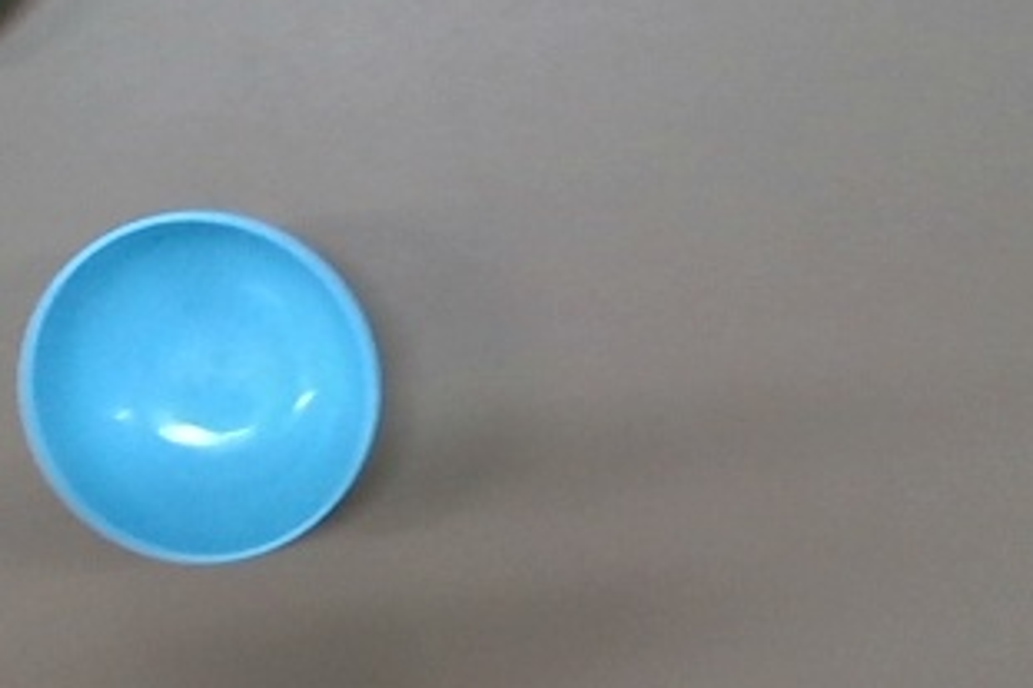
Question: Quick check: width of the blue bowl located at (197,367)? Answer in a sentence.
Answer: For the blue bowl located at (197,367), the width is 13.5 centimeters.

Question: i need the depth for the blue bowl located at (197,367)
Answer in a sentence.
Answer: The distance from the camera to the blue bowl located at (197,367) is 52.3 centimeters.

